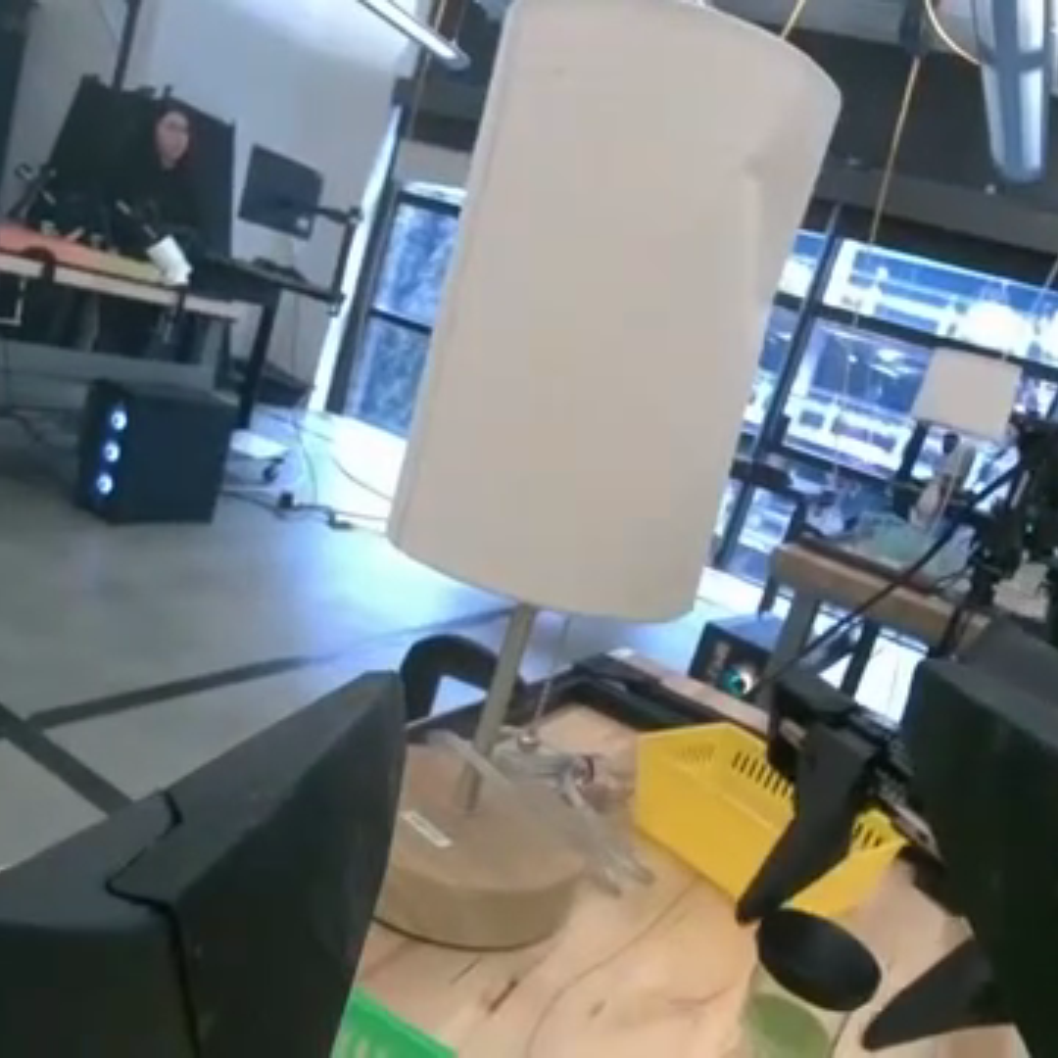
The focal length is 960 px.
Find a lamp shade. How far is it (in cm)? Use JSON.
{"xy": [656, 107], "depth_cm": 37.0}
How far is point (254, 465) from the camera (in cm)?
471.0
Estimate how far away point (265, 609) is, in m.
3.23
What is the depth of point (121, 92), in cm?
370.7
